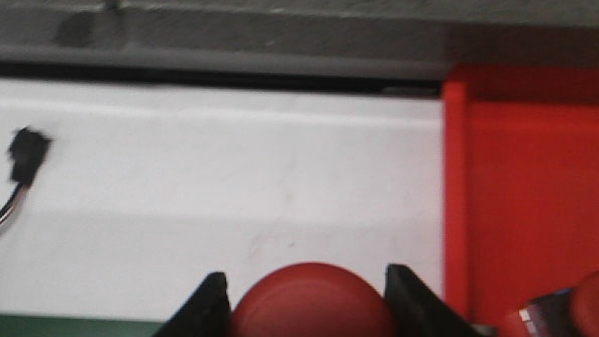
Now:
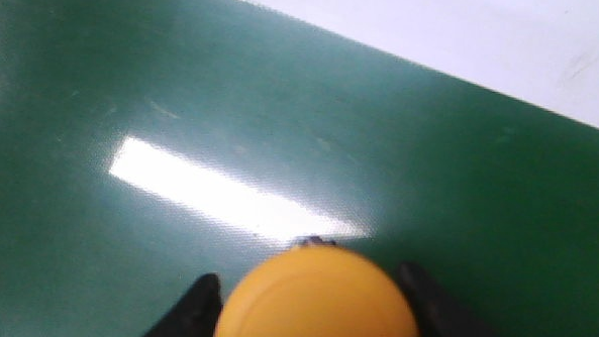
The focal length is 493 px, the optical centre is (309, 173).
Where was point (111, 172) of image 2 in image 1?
out of view
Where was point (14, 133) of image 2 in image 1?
out of view
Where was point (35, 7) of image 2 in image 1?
out of view
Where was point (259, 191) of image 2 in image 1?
out of view
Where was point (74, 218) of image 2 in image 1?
out of view
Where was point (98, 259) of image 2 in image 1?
out of view
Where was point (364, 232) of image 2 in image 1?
out of view
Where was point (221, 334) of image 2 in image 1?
moved
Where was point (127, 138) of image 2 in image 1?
out of view
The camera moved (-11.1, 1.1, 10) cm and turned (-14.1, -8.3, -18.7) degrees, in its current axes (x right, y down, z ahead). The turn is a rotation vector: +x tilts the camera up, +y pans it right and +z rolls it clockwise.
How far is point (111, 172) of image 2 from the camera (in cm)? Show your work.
Same point in image 1: out of view, so can't triangulate
Estimated depth ≈ 17.8 cm
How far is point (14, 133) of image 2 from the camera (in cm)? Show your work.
Same point in image 1: out of view, so can't triangulate
Estimated depth ≈ 18.4 cm
